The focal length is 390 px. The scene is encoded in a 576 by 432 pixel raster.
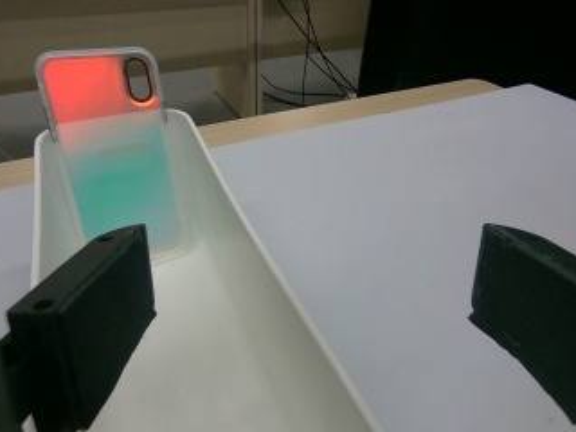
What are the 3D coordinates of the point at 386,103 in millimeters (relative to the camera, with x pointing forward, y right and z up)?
(656, 164, 188)

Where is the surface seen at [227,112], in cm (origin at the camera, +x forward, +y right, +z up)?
(205.1, -31.7, 54.4)

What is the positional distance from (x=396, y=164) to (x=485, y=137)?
0.527 ft

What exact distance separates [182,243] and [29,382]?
24.1 cm

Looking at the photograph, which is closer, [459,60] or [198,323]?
[198,323]

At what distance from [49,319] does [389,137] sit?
0.477 m

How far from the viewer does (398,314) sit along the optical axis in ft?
0.896

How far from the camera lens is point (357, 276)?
29.9cm

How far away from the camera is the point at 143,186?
0.932 feet

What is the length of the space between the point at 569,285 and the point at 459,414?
187 mm

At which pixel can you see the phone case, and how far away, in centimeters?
(117, 153), 27.2 centimeters

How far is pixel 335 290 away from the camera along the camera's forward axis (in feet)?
0.937

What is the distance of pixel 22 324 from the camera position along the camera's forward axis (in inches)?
2.37

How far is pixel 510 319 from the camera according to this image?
3.28 inches

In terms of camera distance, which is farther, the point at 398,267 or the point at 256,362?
the point at 398,267

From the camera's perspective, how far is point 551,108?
0.614 metres

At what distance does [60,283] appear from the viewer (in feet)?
0.223

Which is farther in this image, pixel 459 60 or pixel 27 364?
pixel 459 60
